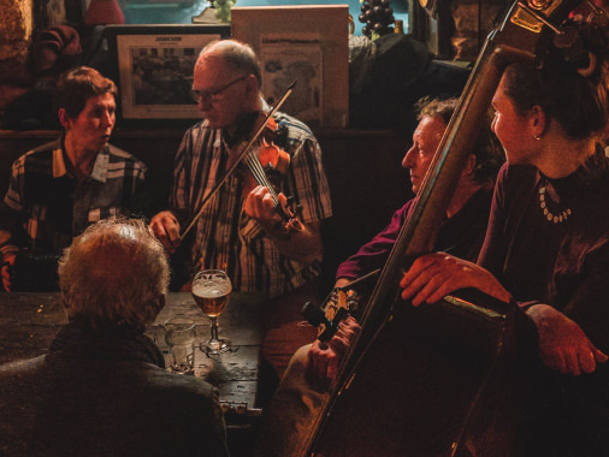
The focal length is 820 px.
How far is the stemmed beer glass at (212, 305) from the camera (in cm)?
275.4
